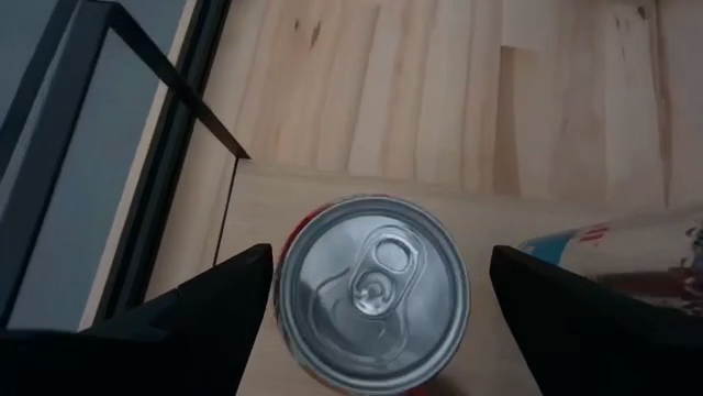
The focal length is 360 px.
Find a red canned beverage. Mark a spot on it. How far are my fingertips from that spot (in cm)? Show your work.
Where the fingertips would meet: at (387, 263), depth ≈ 11.0 cm
Red canned beverage: at (371, 279), depth ≈ 10.3 cm
Ahead = object depth − fingertip depth = 10.3 − 11.0 = -0.7 cm
Right of the fingertips ≈ -0.5 cm
Down from the fingertips ≈ 0.4 cm
Distance = √(ahead² + right² + down²) = √((-0.7)² + (-0.5)² + 0.4²) = 0.9 cm
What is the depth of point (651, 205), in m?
0.28
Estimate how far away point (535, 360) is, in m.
0.09
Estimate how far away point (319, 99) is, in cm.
30.0
